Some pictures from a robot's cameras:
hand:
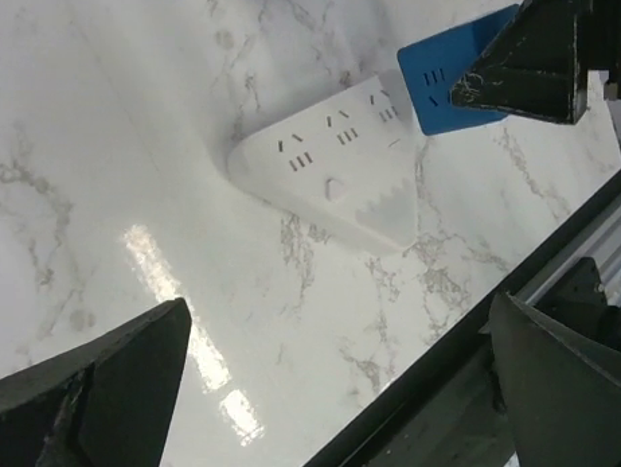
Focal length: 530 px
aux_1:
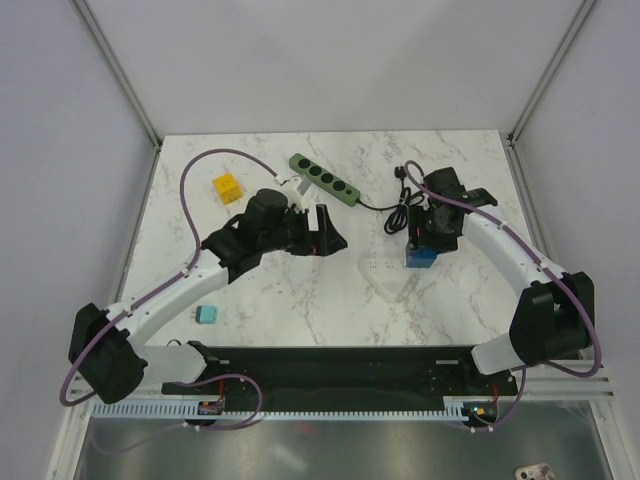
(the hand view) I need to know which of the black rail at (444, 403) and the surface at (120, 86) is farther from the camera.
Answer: black rail at (444, 403)
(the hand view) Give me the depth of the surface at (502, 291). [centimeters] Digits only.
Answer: 49.0
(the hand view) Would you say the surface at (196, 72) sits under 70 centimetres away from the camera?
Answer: yep
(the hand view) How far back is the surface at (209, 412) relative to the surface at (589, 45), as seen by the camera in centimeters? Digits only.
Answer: 9.0
